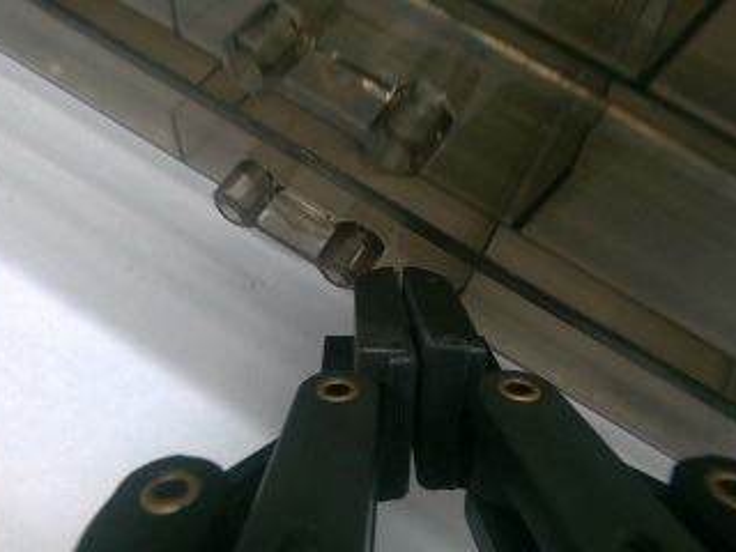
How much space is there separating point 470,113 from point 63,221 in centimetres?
9.3

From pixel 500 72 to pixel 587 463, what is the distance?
0.157ft

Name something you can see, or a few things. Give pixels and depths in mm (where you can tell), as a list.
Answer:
- clear latch (300, 221)
- box (594, 173): 71 mm

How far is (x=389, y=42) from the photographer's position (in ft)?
0.23

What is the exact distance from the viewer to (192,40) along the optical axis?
0.09 m

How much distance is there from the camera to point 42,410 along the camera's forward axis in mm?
96

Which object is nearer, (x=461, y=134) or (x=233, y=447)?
(x=461, y=134)

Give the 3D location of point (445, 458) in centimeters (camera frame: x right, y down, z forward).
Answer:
(1.1, 2.6, 7.1)

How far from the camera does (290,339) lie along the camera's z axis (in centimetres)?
11.1

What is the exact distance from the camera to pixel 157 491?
0.05 metres

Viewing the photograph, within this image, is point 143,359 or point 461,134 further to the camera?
point 143,359

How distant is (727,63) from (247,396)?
94mm

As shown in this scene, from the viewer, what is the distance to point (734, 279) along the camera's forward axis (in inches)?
2.92

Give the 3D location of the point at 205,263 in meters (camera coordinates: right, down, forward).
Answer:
(-0.037, -0.003, 0.114)

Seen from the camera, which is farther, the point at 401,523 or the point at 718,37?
the point at 401,523

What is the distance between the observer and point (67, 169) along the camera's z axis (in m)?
0.12

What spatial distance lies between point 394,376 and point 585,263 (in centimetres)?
4.0

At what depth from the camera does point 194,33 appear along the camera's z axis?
0.284ft
